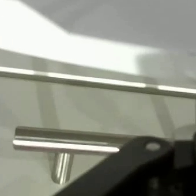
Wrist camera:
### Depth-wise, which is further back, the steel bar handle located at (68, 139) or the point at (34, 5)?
the steel bar handle located at (68, 139)

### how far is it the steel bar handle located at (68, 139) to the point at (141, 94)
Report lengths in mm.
104 mm

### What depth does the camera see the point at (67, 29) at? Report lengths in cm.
14.7 cm

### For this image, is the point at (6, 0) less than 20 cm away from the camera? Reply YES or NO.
YES

